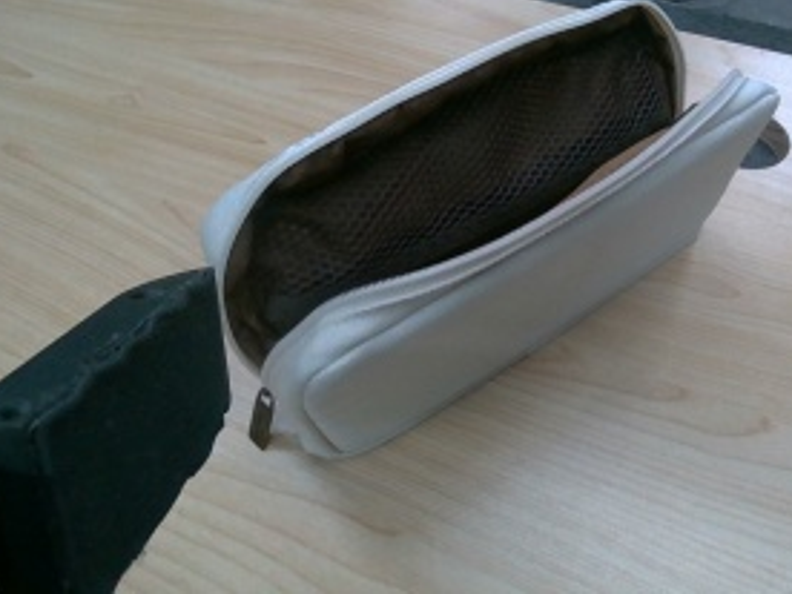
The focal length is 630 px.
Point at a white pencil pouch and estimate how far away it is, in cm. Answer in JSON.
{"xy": [449, 225], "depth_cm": 21.9}
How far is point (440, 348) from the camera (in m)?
0.200
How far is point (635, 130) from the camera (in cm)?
24.9
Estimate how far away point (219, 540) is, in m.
0.229
